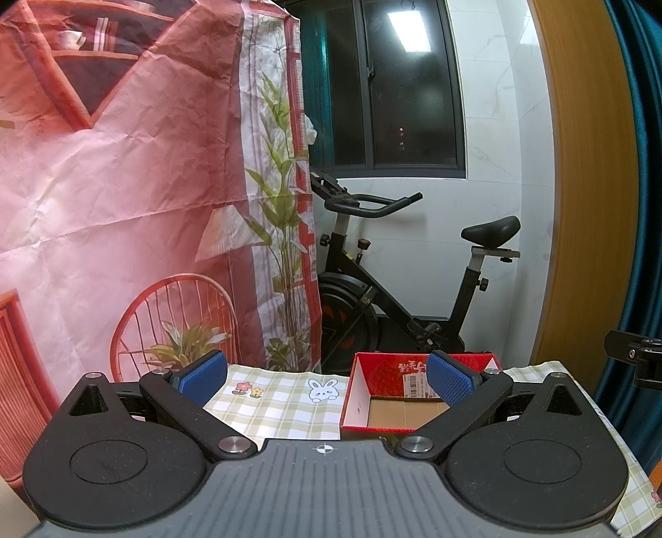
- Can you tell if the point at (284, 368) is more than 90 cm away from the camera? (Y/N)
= Y
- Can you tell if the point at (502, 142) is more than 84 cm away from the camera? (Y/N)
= Y
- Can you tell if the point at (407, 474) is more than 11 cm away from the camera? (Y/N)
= N
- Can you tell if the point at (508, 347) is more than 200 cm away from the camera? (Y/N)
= N
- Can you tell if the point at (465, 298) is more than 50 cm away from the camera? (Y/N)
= Y
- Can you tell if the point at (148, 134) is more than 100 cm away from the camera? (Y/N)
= N
